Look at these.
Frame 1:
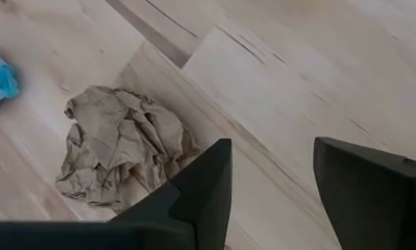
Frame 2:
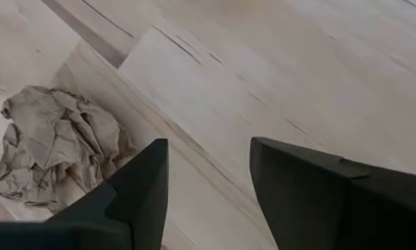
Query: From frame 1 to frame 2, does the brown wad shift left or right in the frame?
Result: Left.
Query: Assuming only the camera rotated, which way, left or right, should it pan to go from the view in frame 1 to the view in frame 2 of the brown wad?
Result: Right.
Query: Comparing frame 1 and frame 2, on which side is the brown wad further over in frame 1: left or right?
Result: Right.
